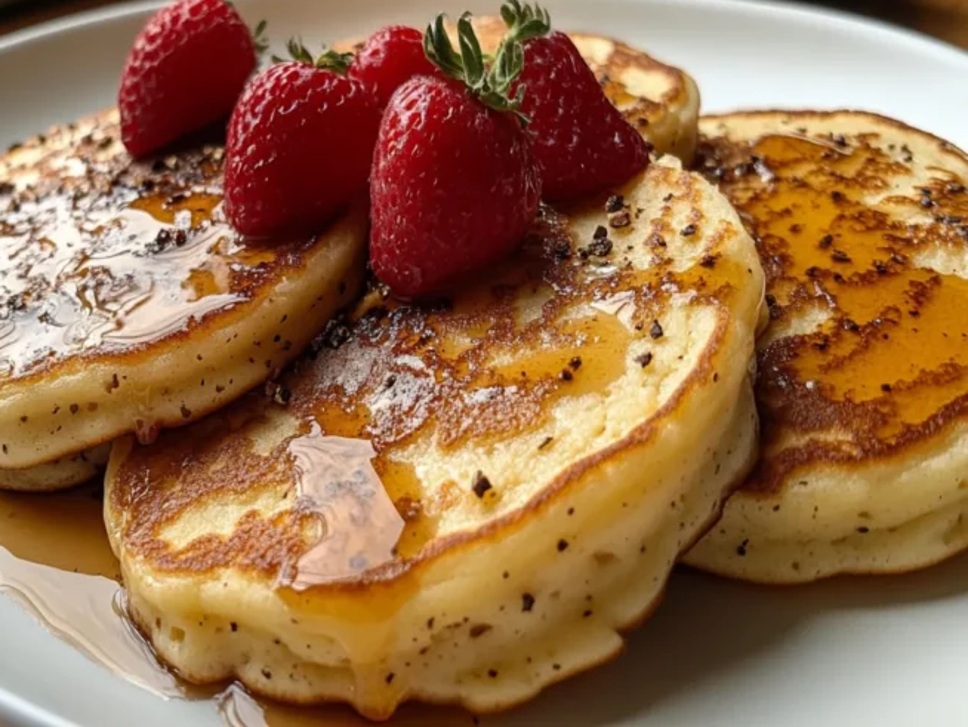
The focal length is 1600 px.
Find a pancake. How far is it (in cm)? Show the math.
Location: (461, 470)
Edges: (154, 643), (758, 296)
Size in pixels = √((758 - 154)² + (643 - 296)²) = 697 px
Real size ≈ 9.7 cm
Distance from the camera = focal length · real size / size in pixels = 1600 · 9.7 / 697 = 22.3 cm
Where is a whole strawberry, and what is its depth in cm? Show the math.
Location: (450, 171)
Edges: (427, 292), (465, 17)
Size in pixels = √((465 - 427)² + (292 - 17)²) = 278 px
Real size ≈ 4.2 cm
Distance from the camera = focal length · real size / size in pixels = 1600 · 4.2 / 278 = 24.2 cm
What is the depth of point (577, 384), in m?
0.228
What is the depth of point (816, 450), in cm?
23.2
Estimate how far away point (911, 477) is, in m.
0.228
